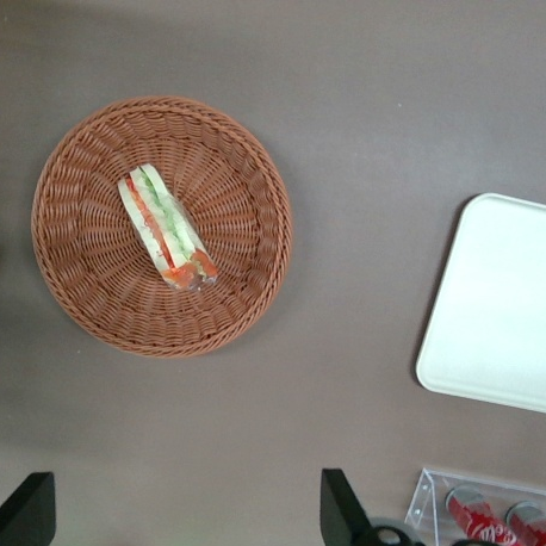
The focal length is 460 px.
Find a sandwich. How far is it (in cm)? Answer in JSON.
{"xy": [163, 228], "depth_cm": 47.1}
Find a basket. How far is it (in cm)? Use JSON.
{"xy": [85, 280], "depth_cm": 56.1}
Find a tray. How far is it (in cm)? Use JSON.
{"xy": [525, 323], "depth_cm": 61.0}
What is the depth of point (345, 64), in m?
0.536
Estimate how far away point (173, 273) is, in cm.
45.6
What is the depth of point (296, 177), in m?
0.563
